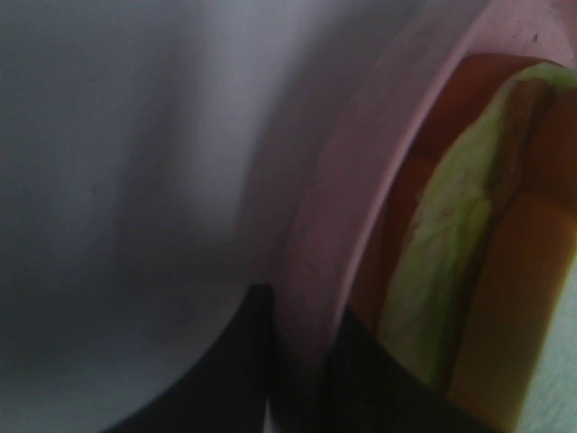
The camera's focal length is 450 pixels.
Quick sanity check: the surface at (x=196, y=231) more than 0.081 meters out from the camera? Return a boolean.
True
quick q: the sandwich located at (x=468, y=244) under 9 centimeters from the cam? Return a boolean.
False
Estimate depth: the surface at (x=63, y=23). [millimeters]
106 millimeters.
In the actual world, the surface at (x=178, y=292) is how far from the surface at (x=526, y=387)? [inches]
3.7 inches.
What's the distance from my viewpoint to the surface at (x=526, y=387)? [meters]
0.107 meters.
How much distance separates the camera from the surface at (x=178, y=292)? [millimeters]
132 millimeters.
